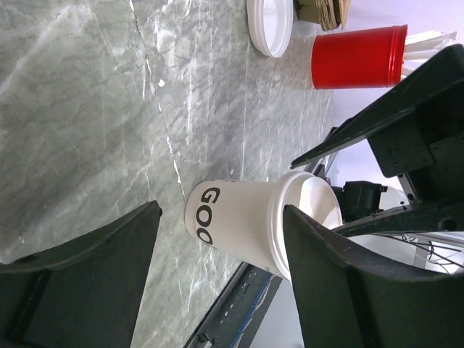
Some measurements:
Measured at the fingertips, my distance to the cup at (x=240, y=225) is 83 mm.
